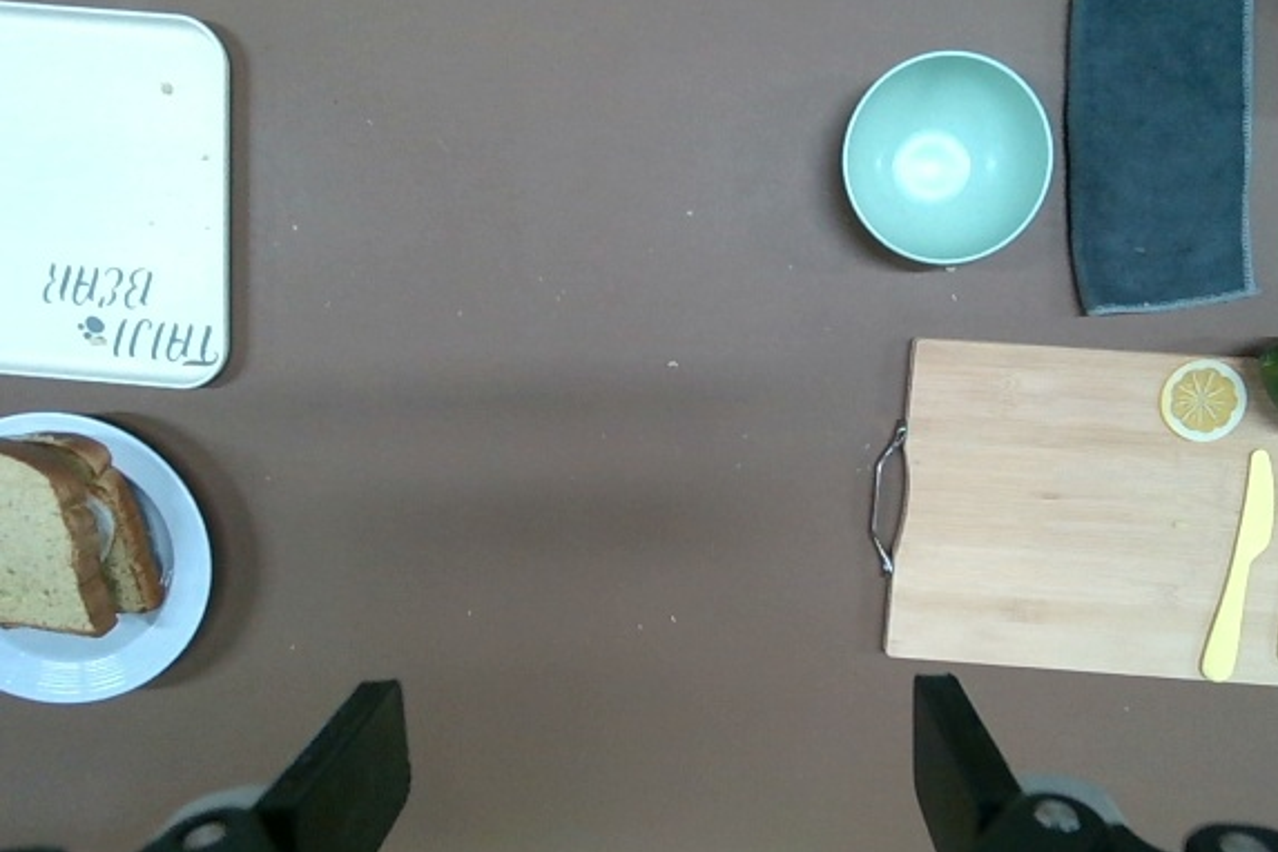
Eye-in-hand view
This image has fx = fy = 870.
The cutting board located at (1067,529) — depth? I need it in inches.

24.4 in

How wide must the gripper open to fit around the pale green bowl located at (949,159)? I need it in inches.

5.2 in

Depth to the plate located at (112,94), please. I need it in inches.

24.5 in

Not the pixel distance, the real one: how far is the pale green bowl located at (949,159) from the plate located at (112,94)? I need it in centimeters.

60.1 cm

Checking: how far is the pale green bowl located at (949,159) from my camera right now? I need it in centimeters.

58.7 cm

